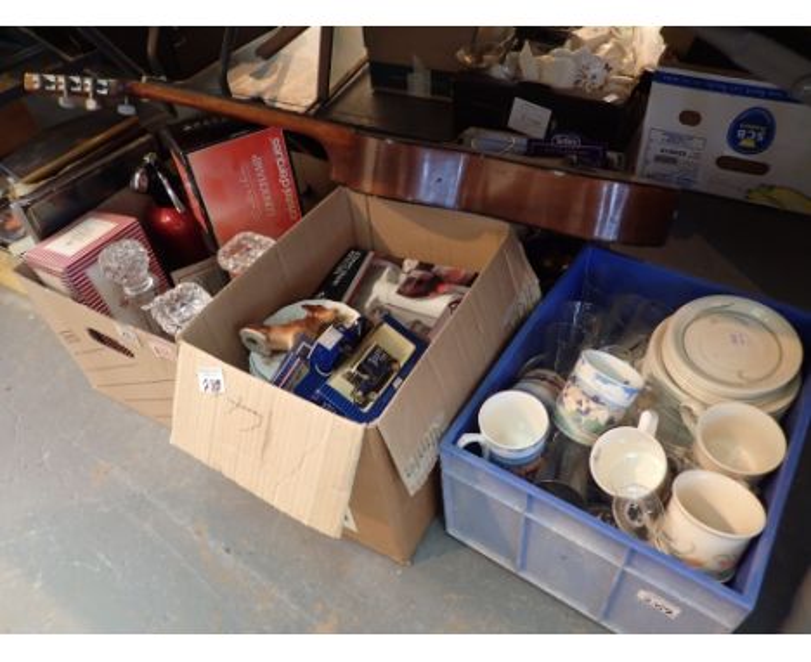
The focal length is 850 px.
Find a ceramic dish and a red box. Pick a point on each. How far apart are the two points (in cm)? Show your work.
Ceramic dish: at (702, 397), depth: about 114.1 cm
Red box: at (82, 260), depth: about 130.1 cm
Offset across the image: about 91.3 cm
Depth offset = 130.1 - 114.1 = 16.0 cm
Straight-line distance = sqrt(offset across the image^2 + depth offset^2) = sqrt(91.3^2 + 16.0^2) = 92.7 cm
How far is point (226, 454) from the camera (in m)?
1.112
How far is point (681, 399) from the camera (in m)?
1.156
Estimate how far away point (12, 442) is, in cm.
149.4
